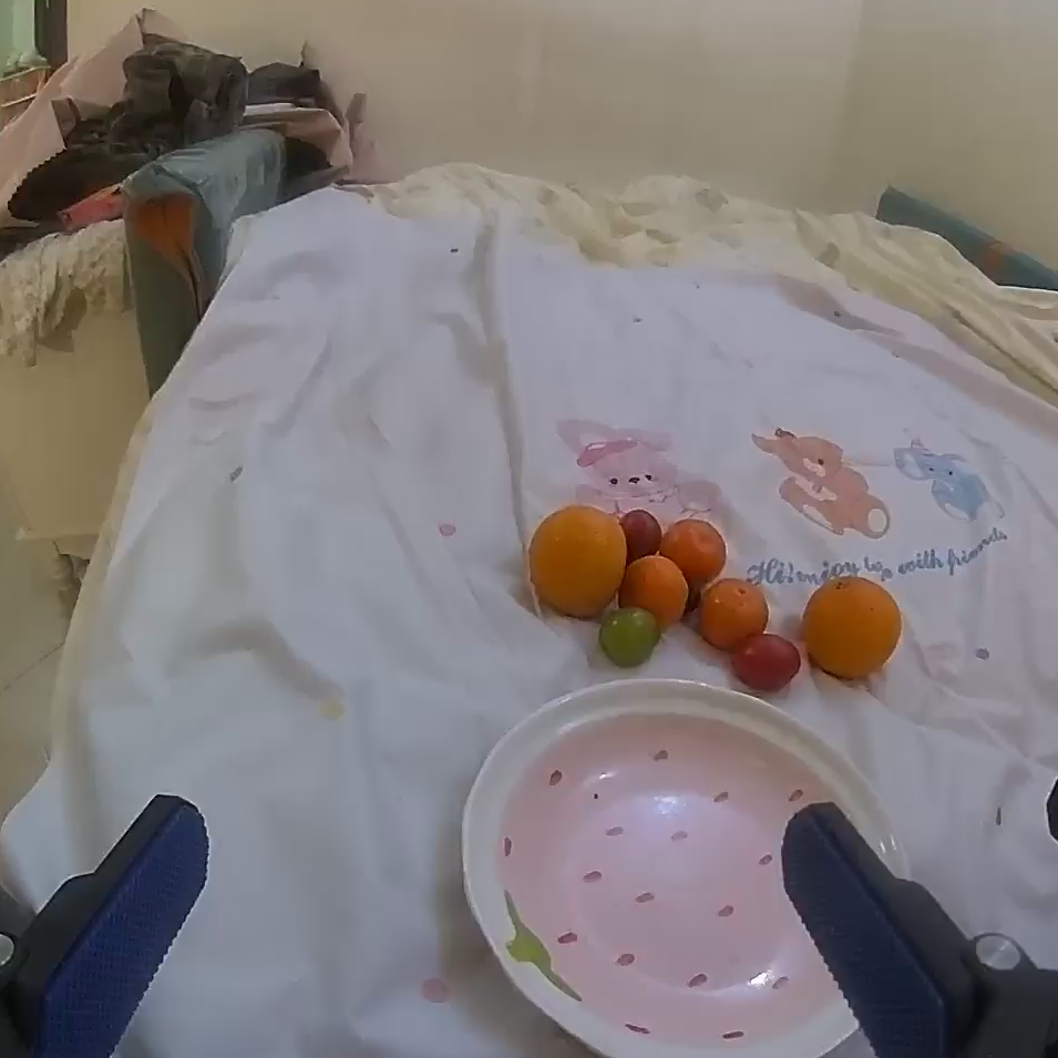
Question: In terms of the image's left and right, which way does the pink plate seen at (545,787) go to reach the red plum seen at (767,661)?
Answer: right

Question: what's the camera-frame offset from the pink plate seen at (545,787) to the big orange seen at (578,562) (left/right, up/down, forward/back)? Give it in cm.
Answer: 2.4 centimeters right, 10.6 centimeters up, 7.9 centimeters forward

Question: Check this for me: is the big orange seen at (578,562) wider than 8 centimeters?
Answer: no

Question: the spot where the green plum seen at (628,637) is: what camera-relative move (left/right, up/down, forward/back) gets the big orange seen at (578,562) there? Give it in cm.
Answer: 2.5 centimeters right, 4.1 centimeters down, 1.6 centimeters back

